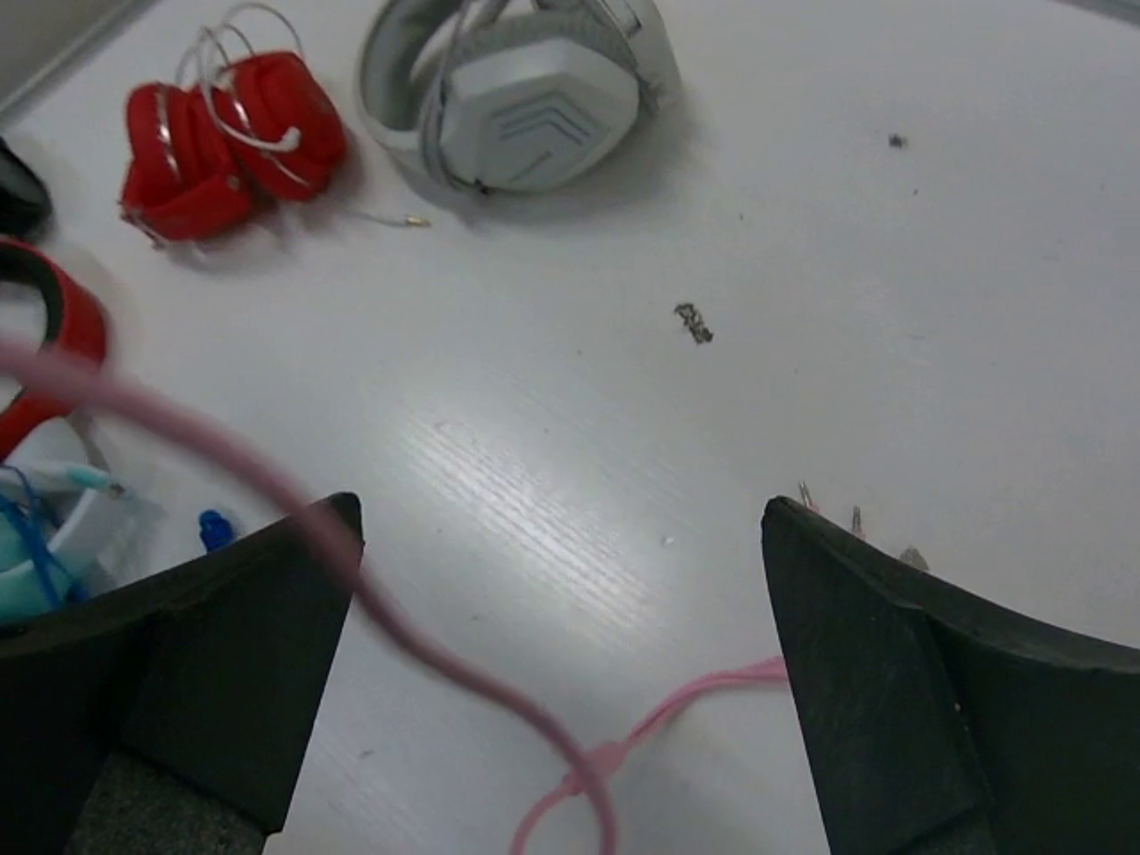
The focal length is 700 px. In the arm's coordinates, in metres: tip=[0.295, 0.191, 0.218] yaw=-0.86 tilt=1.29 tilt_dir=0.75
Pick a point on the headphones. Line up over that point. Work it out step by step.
Headphones: pixel (537, 93)
Where the gripper would land: (644, 634)
Offset right in the image ≈ -0.037 m
Offset up in the image ≈ 0.250 m
Image right, in the arm's axes = (cos(yaw), sin(yaw)) = (cos(-0.86), sin(-0.86)) = (0.652, -0.758)
Image up, in the arm's axes = (-sin(yaw), cos(yaw)) = (0.758, 0.652)
Move = offset right × image right + offset up × image up = -0.037 × (0.652, -0.758) + 0.250 × (0.758, 0.652) = (0.165, 0.191) m
New position = tip + move = (0.295, 0.191) + (0.165, 0.191) = (0.460, 0.382) m
Distance to move = √(0.165² + 0.191²) = 0.252 m
Already lined up (within 0.02 m)? 0.252 ≥ 0.02, so no
